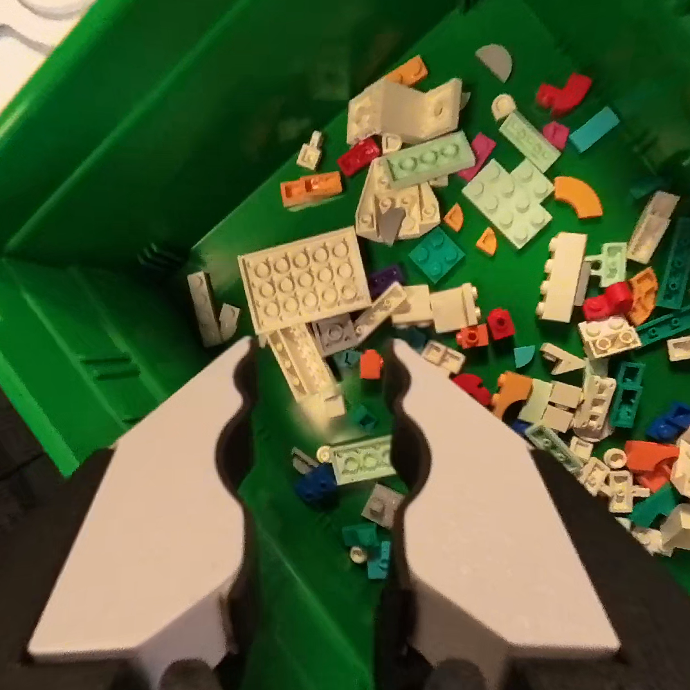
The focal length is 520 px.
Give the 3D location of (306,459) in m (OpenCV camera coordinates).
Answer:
(-0.018, 0.052, 0.222)

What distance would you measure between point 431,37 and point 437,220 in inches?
2.82

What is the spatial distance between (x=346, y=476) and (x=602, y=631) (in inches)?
6.26

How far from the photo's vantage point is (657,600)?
6.7 cm

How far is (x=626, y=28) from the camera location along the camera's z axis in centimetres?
17.5

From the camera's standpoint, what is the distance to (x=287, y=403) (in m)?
0.227

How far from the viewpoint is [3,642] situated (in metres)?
0.058

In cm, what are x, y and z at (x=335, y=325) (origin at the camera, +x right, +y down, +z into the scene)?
(-0.4, -0.6, 21.3)

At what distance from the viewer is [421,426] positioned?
100mm

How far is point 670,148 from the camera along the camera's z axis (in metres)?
0.188

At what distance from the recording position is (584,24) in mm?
188

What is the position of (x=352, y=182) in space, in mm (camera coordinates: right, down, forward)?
(2, -64, 221)

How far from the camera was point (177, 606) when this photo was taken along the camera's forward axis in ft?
0.207

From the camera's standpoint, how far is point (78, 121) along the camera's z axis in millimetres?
146
